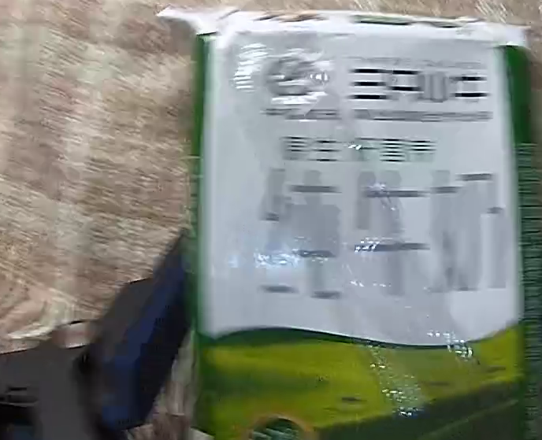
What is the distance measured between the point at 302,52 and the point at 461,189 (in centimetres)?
4.5

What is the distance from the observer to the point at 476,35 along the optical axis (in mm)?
96

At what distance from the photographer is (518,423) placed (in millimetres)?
89

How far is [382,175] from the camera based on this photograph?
0.096m

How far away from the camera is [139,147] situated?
13.2 centimetres

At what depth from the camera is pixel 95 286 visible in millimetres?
128

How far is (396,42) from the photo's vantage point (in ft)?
0.318

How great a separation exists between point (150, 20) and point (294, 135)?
0.071m

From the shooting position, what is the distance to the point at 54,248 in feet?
0.430

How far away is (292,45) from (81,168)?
0.073m

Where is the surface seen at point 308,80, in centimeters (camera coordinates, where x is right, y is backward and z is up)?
(0.8, -9.9, 2.9)

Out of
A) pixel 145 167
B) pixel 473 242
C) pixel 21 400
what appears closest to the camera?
pixel 21 400

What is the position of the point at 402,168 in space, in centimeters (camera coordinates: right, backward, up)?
(2.7, -9.6, 1.0)

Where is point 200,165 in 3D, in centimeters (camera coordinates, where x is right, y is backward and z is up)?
(-1.5, -10.0, 1.1)

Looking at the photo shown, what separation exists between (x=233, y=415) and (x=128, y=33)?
110 millimetres

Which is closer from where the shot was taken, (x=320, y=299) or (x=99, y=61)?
(x=320, y=299)

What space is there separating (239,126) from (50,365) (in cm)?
6.1

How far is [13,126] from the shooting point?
0.452 feet

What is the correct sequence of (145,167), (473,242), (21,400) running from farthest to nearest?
1. (145,167)
2. (473,242)
3. (21,400)

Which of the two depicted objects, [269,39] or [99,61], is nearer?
[269,39]

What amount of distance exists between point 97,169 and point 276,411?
0.266 feet

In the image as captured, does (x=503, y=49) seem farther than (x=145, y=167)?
No

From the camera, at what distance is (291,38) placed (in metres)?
0.099
